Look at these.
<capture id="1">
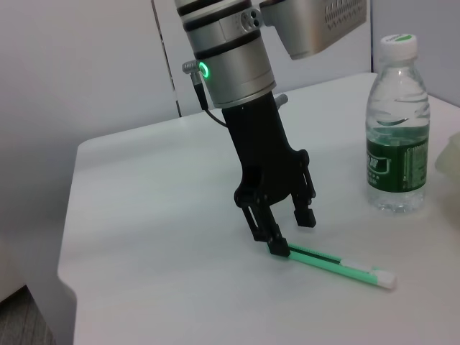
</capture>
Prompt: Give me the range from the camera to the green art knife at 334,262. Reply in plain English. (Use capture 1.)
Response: The distance from the camera to the green art knife at 334,262 is 0.403 metres.

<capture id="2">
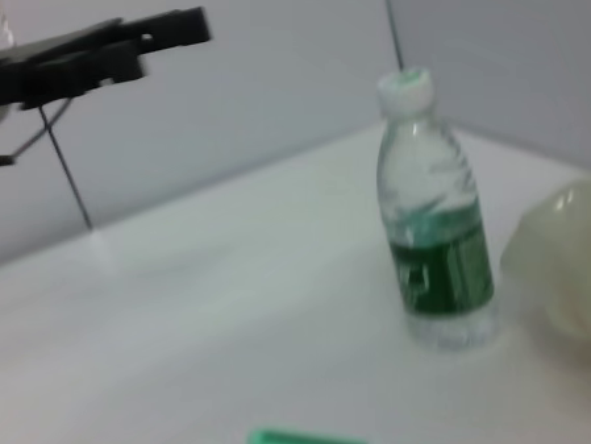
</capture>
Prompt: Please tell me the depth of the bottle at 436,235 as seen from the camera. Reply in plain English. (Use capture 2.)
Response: The bottle at 436,235 has a depth from the camera of 0.470 metres.

